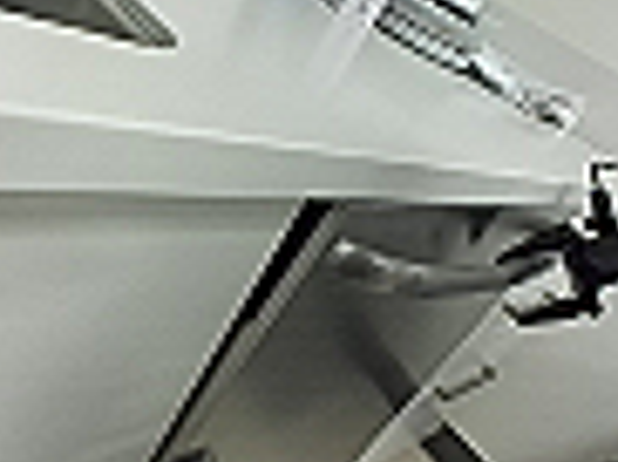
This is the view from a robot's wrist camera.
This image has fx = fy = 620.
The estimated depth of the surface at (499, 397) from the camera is 1.59m.
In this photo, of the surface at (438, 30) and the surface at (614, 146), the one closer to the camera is the surface at (438, 30).
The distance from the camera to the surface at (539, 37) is 1.49m.
